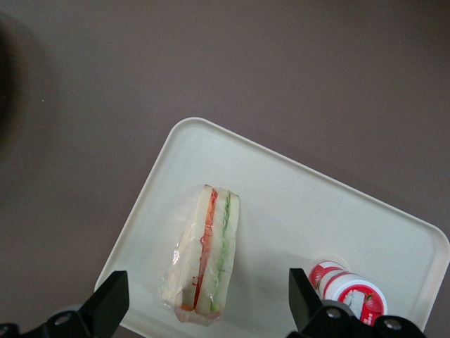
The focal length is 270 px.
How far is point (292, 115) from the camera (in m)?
0.347
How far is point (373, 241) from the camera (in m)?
0.332
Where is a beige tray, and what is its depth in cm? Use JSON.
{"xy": [281, 204], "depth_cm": 33.5}
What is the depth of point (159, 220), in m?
0.331
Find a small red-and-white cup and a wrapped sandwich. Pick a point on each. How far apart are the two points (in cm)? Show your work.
Small red-and-white cup: pixel (348, 290), depth ≈ 23.4 cm
Wrapped sandwich: pixel (204, 257), depth ≈ 24.6 cm
Difference across the image ≈ 12.7 cm
Depth difference = 24.6 − 23.4 = 1.2 cm
Straight-line distance = √(difference across the image² + depth difference²) = √(12.7² + 1.2²) = 12.8 cm
